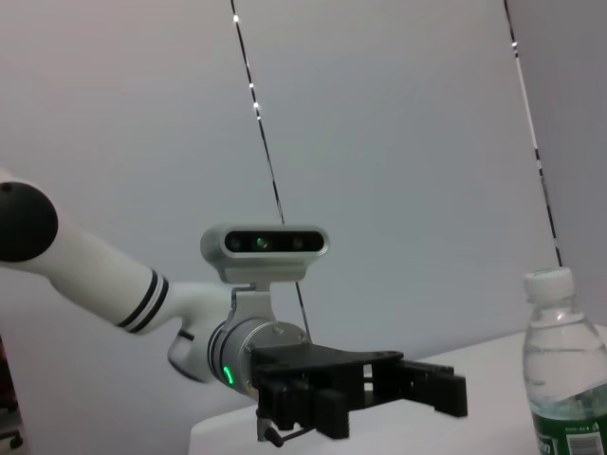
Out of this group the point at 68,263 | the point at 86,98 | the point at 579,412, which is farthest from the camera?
the point at 86,98

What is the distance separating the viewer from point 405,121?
2.844 feet

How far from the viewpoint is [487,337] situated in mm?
892

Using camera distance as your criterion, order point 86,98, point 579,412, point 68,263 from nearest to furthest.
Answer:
1. point 579,412
2. point 68,263
3. point 86,98

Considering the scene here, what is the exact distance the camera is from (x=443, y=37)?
86.9 cm

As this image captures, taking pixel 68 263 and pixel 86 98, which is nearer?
pixel 68 263

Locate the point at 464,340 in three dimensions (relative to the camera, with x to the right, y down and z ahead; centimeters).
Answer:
(23.8, 17.3, 88.9)

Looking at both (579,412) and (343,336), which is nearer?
(579,412)

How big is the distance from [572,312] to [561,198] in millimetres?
514

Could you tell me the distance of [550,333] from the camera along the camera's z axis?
1.317ft

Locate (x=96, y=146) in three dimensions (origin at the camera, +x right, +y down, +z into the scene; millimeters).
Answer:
(-300, -116, 814)

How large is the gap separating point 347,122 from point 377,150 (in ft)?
0.198

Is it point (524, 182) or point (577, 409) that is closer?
point (577, 409)

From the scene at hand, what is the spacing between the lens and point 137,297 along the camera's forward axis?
50.1cm

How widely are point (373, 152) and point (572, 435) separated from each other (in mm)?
543

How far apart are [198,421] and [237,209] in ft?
1.024

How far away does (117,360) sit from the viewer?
0.821 m

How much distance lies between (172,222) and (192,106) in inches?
6.66

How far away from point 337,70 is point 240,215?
0.258 m

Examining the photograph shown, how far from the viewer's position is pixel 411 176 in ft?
2.859

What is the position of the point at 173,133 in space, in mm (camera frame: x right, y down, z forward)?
(-196, -137, 827)

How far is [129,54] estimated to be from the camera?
2.679 ft

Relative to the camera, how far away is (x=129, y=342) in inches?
32.42
